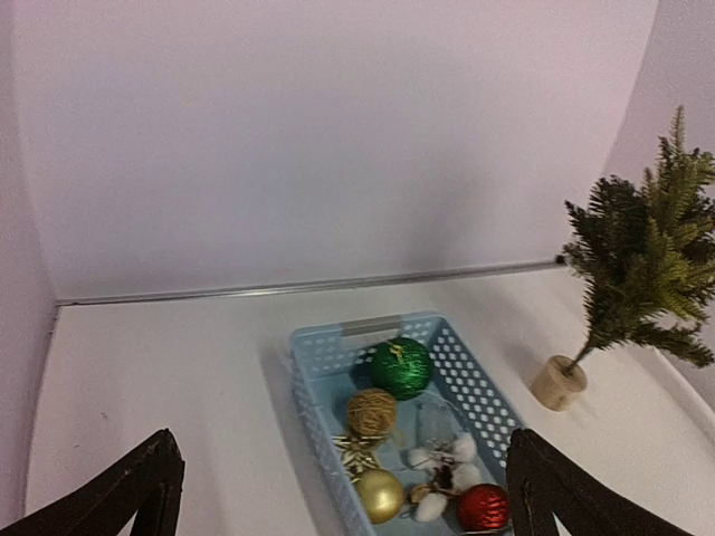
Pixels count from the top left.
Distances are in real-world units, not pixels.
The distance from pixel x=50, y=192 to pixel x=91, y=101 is 13.8 cm.
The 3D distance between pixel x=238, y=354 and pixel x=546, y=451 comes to 43.6 cm.
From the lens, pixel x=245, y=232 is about 55.1 cm away.
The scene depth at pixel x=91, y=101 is 35.6 cm.
